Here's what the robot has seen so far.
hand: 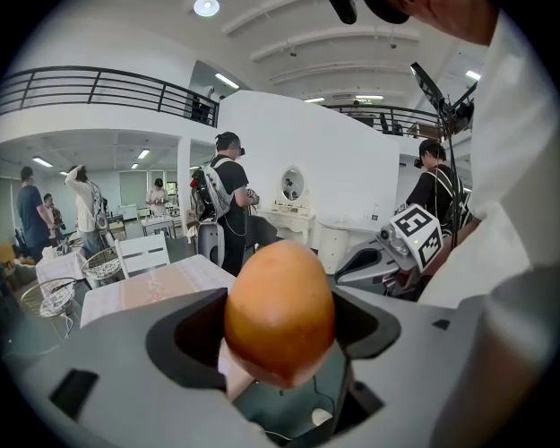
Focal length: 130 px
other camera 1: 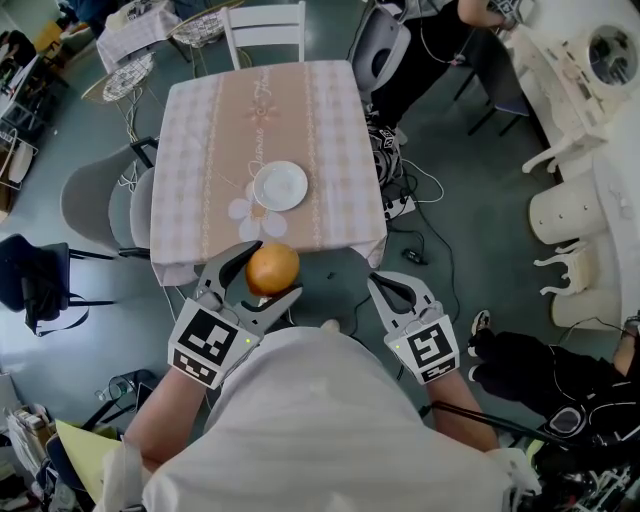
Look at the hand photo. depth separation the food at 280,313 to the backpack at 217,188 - 0.88 m
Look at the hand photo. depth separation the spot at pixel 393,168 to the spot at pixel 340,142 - 0.31 m
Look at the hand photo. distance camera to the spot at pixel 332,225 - 1.73 m
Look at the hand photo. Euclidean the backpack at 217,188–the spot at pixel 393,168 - 2.41 m
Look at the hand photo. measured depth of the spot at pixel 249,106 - 2.53 m
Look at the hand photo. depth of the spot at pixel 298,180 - 2.41 m
